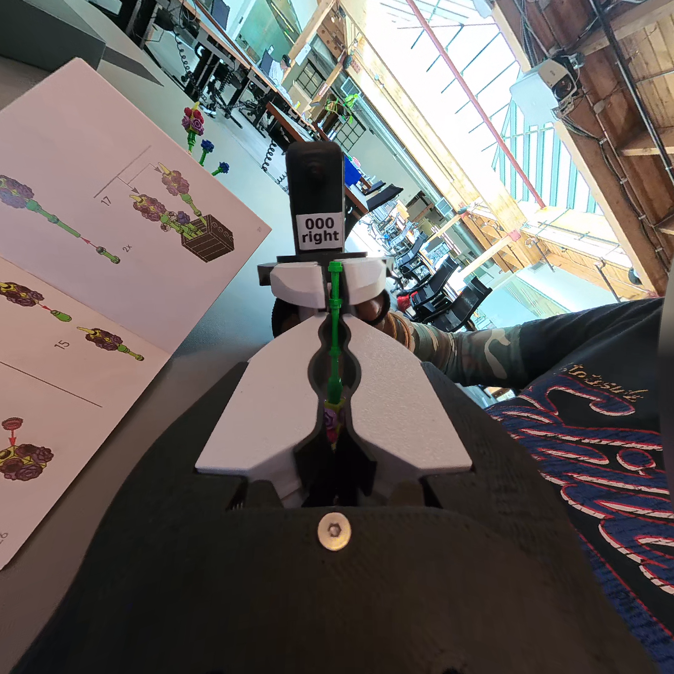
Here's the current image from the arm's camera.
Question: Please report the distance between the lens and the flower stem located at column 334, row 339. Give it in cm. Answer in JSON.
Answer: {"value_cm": 12.4}

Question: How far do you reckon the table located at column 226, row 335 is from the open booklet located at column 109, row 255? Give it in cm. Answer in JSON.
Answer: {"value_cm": 8.5}

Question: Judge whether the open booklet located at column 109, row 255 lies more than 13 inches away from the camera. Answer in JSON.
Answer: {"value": false}

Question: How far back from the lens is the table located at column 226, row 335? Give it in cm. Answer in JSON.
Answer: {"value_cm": 21.3}

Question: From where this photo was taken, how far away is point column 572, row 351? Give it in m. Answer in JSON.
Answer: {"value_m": 0.328}

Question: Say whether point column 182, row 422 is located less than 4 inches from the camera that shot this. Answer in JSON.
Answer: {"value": true}

